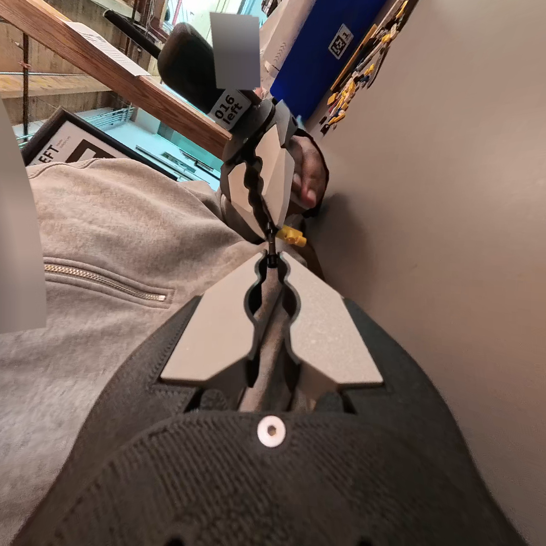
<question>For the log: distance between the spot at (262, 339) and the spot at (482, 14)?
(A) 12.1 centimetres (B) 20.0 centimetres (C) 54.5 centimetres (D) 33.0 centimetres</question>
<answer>(D)</answer>
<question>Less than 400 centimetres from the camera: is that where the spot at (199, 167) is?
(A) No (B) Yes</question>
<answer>(A)</answer>
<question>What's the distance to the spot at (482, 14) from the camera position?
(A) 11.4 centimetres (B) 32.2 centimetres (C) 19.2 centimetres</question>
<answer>(C)</answer>
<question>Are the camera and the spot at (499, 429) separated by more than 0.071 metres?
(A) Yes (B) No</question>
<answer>(A)</answer>
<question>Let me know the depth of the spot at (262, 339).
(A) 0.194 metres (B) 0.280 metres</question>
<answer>(A)</answer>
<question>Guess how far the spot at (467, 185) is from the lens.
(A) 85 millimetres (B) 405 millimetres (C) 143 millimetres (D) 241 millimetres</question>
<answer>(C)</answer>
